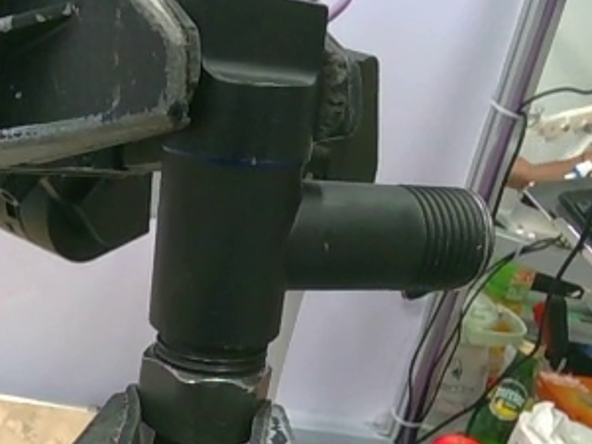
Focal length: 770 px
Q1. Which object lies further away from the lens, the spot at [532, 79] or the spot at [231, 175]?
A1. the spot at [532, 79]

Q2. Is the separation between the spot at [67, 57] and the camera under 30 cm?
A2. yes

Q3. Tell me how far into the scene the spot at [83, 321] sits, measured from the camera.
A3. 87.6 cm

Q4. Which object, the spot at [59, 277] or the spot at [268, 160], has more distance to the camera?
A4. the spot at [59, 277]

Q5. What is the distance between the camera and the spot at [353, 191]?
A5. 14.0 cm

